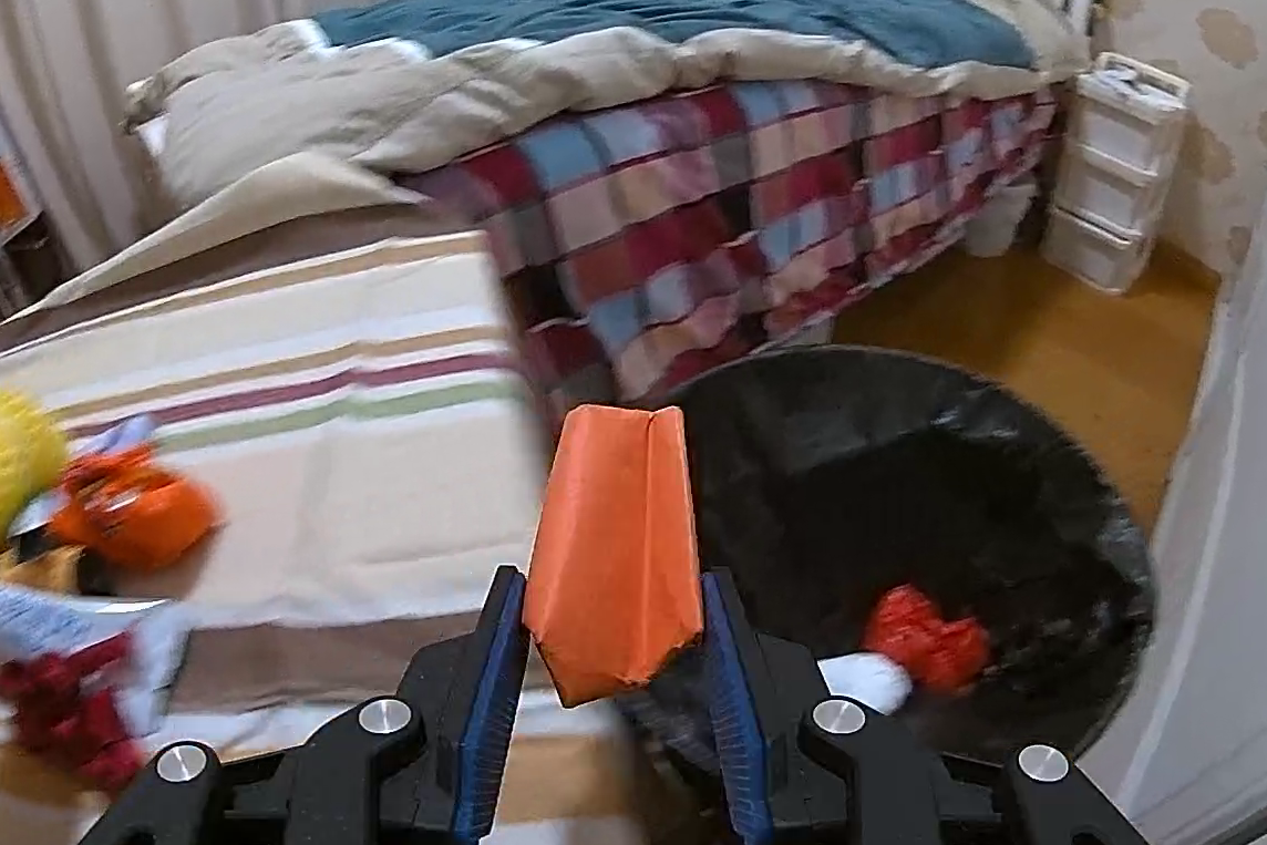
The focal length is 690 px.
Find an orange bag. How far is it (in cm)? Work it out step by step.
Location: (610, 607)
Edges: (531, 560), (696, 544)
Size in the image = √((696 - 531)² + (560 - 544)²) = 166 px
Actual size ≈ 2.9 cm
Depth = focal length × actual size / size in the image = 690 × 2.9 / 166 = 12.1 cm
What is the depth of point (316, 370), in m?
0.28
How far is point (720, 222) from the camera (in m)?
0.70
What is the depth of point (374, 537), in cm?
20.5
